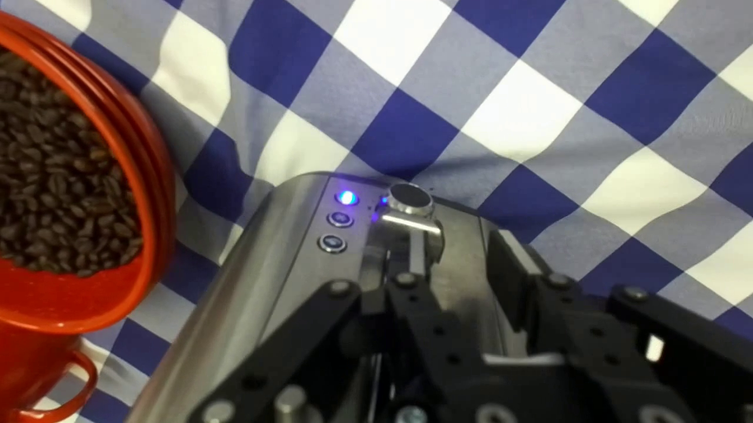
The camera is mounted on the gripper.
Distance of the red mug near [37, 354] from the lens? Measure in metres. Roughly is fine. about 0.29 m
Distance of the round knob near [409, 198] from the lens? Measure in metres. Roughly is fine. about 0.19 m
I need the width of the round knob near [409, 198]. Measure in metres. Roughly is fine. about 0.02 m
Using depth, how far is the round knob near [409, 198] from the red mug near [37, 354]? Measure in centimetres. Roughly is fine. about 29 cm
